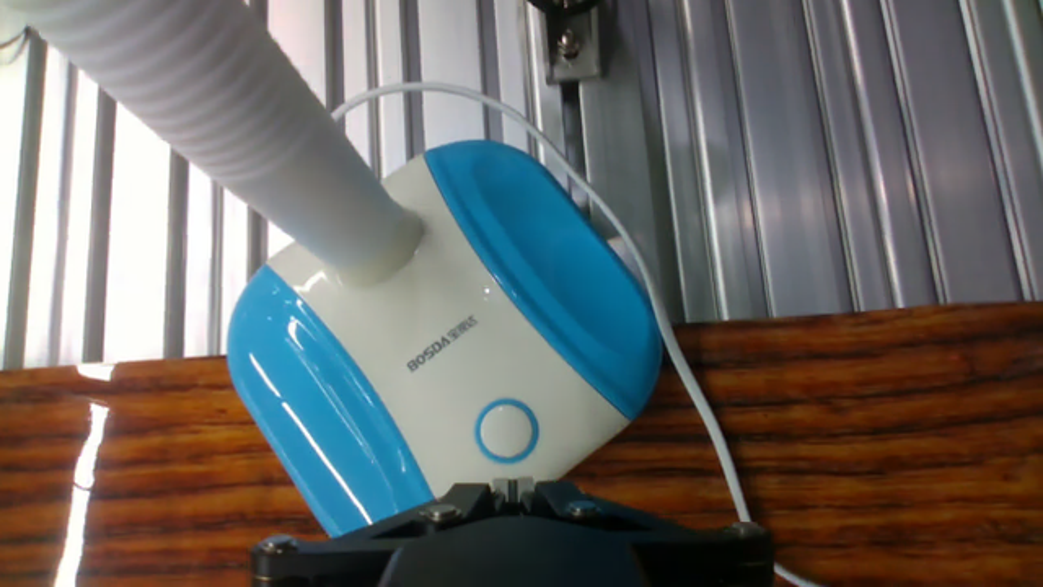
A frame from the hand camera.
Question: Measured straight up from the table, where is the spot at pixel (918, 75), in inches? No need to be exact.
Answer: 0 inches

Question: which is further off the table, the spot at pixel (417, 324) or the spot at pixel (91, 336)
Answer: the spot at pixel (417, 324)

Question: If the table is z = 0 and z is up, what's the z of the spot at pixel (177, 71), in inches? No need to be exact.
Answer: 8 inches

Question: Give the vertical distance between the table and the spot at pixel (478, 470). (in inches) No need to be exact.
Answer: 1 inch

